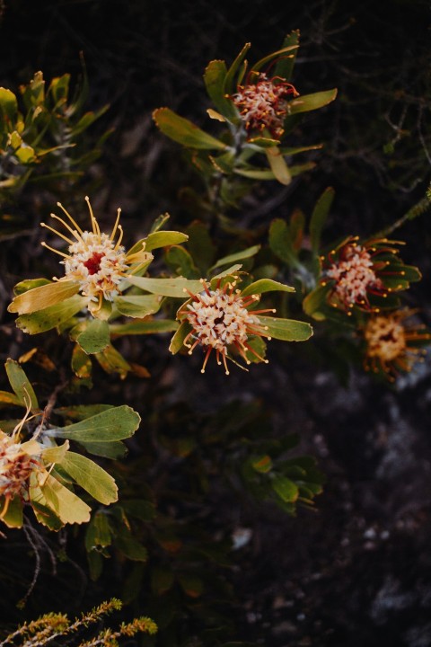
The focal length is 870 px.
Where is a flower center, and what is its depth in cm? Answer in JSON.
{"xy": [223, 323], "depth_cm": 47.6}
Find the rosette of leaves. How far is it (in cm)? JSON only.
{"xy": [237, 137], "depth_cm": 53.6}
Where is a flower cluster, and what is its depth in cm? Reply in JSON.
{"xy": [95, 259], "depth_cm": 47.3}
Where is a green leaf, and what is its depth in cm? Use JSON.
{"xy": [101, 426], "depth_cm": 48.0}
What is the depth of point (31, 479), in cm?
47.1
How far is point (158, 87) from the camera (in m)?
0.71
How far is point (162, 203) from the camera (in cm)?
69.8
